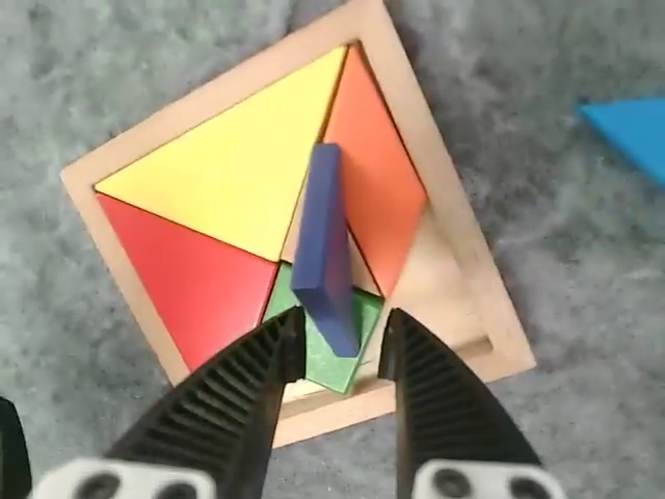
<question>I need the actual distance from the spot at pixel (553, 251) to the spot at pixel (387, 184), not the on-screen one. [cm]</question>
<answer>Roughly 5.4 centimetres in a straight line.</answer>
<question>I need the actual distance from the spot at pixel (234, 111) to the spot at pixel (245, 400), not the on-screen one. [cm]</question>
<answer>Roughly 9.0 centimetres in a straight line.</answer>
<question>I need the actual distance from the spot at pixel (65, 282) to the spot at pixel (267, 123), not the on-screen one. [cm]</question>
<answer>Roughly 11.0 centimetres in a straight line.</answer>
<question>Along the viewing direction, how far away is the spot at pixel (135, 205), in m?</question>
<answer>I'd estimate 0.163 metres.</answer>
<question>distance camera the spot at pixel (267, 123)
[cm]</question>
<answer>14.4 centimetres from the camera.</answer>
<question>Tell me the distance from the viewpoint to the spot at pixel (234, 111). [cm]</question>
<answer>Its depth is about 14.6 centimetres.</answer>
